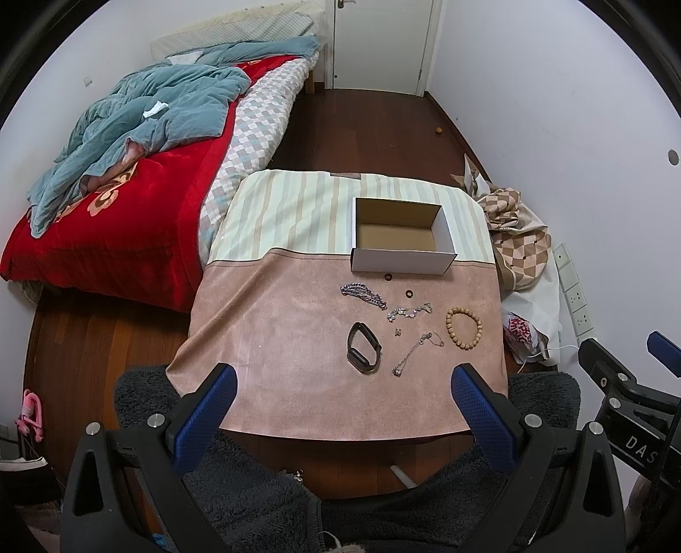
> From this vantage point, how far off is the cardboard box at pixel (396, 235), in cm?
50.7
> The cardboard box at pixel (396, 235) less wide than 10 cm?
no
